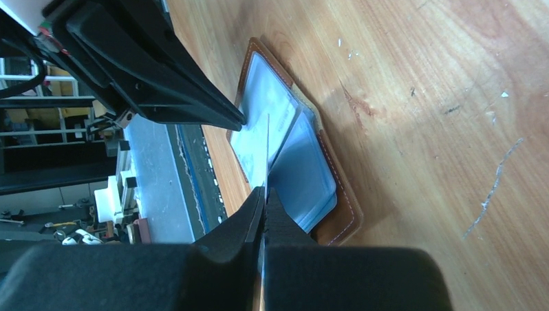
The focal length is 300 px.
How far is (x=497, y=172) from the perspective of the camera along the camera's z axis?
0.10 m

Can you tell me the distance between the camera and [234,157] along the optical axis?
27.7 centimetres

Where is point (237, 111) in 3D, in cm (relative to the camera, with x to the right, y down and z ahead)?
(-2.8, -3.4, 22.8)

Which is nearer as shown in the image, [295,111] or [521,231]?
[521,231]

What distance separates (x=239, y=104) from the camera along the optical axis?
24.8cm

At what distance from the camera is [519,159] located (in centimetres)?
9.7

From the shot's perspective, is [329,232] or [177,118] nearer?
[329,232]

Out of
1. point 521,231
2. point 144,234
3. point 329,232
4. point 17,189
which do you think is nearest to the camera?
point 521,231

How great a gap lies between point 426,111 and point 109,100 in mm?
218

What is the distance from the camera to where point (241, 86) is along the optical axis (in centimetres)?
24.4

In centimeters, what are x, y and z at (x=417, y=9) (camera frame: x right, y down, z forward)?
(5.9, -6.0, 12.0)

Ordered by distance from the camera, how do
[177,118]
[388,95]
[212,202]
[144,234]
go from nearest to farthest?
[388,95] → [177,118] → [212,202] → [144,234]

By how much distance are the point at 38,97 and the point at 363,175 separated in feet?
16.05

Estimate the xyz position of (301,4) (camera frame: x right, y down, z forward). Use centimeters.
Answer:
(1.6, -9.1, 17.8)

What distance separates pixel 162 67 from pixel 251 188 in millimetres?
117

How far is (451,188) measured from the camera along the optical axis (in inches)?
4.60

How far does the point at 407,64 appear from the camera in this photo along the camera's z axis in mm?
126

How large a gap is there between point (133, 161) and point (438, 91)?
0.80 meters

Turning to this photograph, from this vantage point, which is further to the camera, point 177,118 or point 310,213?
point 177,118

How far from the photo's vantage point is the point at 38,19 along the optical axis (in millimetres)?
172

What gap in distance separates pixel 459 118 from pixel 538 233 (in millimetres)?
46

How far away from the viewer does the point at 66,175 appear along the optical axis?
12.758 ft

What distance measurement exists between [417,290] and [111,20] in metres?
0.21
